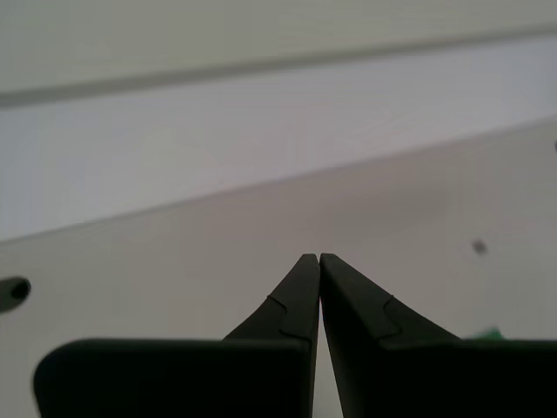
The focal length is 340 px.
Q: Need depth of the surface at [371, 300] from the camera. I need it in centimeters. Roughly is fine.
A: 7 centimeters
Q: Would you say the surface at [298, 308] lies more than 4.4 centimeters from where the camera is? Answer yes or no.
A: yes
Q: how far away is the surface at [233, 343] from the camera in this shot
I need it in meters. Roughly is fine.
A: 0.03 meters
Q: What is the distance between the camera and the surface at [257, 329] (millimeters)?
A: 60 millimeters
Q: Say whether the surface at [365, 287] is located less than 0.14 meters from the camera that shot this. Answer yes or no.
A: yes
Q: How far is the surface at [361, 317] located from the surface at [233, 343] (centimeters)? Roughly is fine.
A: 4 centimeters
